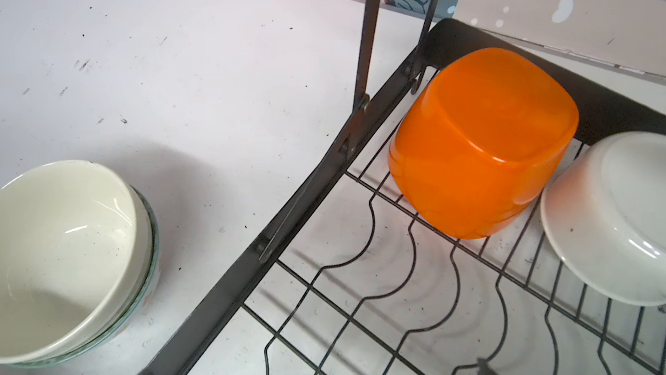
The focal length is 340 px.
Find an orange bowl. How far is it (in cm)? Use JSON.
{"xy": [477, 148], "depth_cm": 20.0}
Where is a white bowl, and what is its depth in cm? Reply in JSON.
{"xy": [650, 219], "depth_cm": 20.5}
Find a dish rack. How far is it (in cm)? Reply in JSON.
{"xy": [360, 311], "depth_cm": 25.0}
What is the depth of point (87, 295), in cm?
24.2
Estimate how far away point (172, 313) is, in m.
0.25
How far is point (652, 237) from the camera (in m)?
0.20
